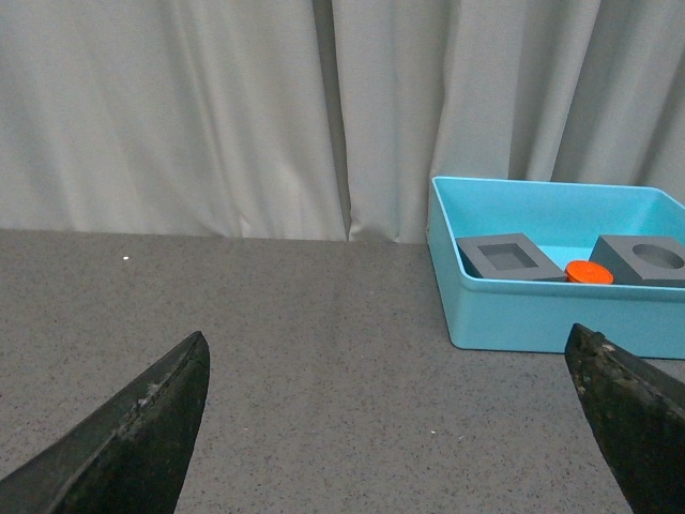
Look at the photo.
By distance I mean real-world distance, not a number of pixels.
How far are the point at (298, 187) and the point at (493, 180) from each other? Reply in plain English.
Answer: roughly 27.4 centimetres
How far are the point at (224, 206) and the point at (56, 444) from each other? Reply in plain English.
Answer: roughly 59.4 centimetres
How far are the point at (432, 25) and the point at (441, 472) from each other? Reply in plain English.
Answer: roughly 47.5 centimetres
How far does the point at (224, 206) lie from the point of view of this shot? Reply in plain English.
Answer: Around 63.2 centimetres.
Is the gap between the camera and the point at (432, 25) smaller than 100 centimetres?
Answer: Yes
What's the distance to the point at (56, 444) from the camera position? Reply in plain English.
Answer: Around 6.4 centimetres.
